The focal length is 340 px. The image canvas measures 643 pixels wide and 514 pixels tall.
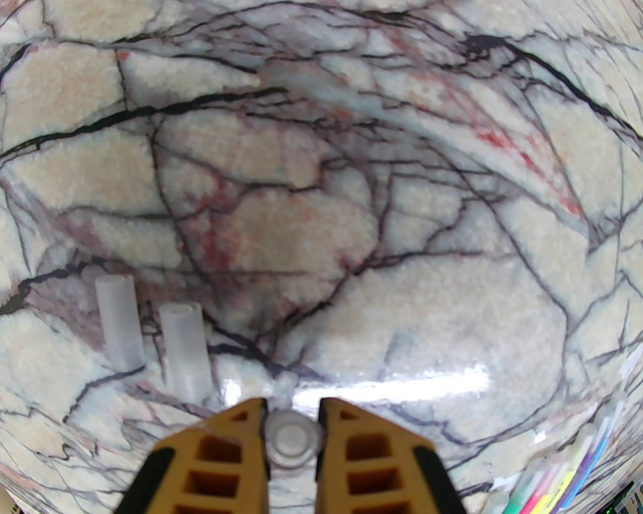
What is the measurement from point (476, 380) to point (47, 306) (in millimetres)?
194

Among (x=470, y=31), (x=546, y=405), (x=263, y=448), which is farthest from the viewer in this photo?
(x=546, y=405)

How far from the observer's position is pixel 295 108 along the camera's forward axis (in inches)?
4.10

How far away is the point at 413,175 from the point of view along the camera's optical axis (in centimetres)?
10.6

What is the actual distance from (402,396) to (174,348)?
0.090 m

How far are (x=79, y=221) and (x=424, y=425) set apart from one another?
0.169 metres

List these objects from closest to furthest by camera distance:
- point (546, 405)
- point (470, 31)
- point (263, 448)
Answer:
point (263, 448) → point (470, 31) → point (546, 405)

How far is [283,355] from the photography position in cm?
11.8

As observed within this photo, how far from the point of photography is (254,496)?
0.048m

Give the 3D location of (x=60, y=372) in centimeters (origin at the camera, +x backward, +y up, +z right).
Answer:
(-12.8, -6.4, -11.7)

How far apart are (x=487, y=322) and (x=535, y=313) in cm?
2.7

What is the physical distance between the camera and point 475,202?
0.347ft

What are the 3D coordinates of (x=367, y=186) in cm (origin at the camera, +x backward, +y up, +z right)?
(-10.7, 2.0, 2.5)

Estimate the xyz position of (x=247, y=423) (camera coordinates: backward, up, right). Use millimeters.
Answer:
(-73, -43, -11)

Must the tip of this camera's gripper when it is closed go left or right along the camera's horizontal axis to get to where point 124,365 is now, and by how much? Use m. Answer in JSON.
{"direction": "left", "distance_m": 0.058}

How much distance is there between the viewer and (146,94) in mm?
105

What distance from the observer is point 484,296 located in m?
0.111

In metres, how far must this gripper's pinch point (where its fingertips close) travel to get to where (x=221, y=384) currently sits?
0.039

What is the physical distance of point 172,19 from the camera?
0.327ft

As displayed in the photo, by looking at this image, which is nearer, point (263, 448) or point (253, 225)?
point (263, 448)

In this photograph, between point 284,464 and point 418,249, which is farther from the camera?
point 418,249

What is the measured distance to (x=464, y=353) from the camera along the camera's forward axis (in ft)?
0.378

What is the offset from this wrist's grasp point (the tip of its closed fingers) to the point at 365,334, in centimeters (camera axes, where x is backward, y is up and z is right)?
(-2.4, 1.4, 3.1)

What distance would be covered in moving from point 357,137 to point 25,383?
214 mm

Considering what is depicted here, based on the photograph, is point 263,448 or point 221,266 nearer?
point 263,448

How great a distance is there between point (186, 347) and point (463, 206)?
0.110 metres

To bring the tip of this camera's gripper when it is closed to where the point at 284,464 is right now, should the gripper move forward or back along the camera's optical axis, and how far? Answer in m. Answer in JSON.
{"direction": "back", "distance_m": 0.025}
